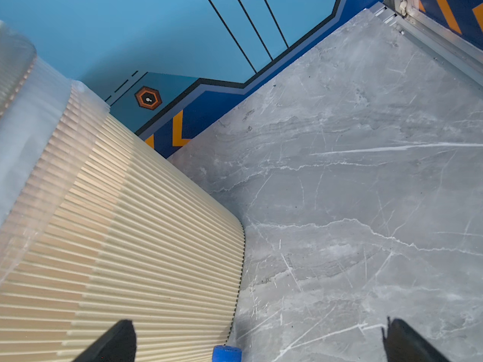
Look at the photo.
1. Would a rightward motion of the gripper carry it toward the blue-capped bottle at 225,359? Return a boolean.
false
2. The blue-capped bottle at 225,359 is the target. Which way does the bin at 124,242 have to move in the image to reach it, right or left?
right
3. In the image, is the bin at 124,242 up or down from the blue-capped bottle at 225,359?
up
